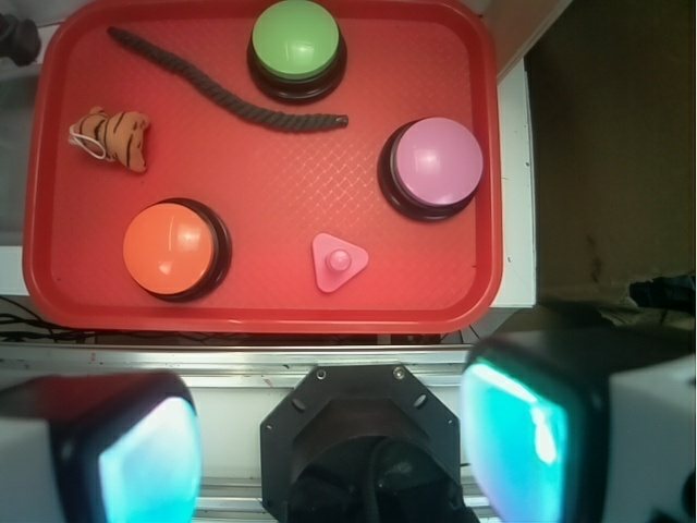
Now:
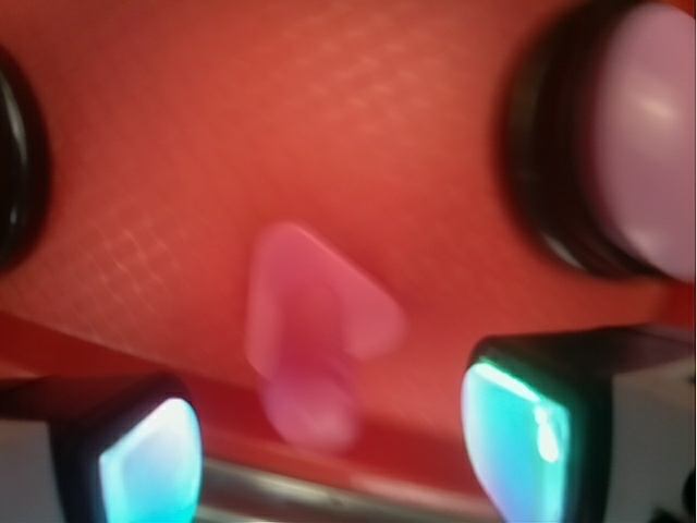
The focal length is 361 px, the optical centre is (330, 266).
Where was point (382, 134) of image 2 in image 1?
[342, 199]
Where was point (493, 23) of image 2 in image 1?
[366, 154]
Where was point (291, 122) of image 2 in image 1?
[311, 204]
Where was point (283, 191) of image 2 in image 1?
[315, 227]
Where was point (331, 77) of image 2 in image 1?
[320, 186]
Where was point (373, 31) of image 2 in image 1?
[329, 169]
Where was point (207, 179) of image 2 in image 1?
[287, 231]
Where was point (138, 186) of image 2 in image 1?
[263, 240]
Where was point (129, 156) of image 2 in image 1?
[258, 230]
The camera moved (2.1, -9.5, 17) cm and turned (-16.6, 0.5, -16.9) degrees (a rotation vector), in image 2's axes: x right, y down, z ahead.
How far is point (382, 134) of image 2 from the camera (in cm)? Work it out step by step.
Match in image 1: (342, 199)
Lens distortion: small
Corrected for the turn = (342, 199) rotated by (16.6, -0.5, 16.9) degrees = (377, 90)
Parallax in y = 90 − 134 = -44 px
Pixels from centre = 90 − 266 = -176 px
Depth = (focal length × move down − pixels from centre × move ahead) ÷ parallax = (361 × (-9.5) − (-176) × 17) ÷ (-44) = (-3429.5 − (-2992)) ÷ (-44) = -437.5 ÷ (-44) = 9.9 cm
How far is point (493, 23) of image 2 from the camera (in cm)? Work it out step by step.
Match in image 1: (366, 154)
Lens distortion: too large to triangulate
Depth ≈ 9.5 cm
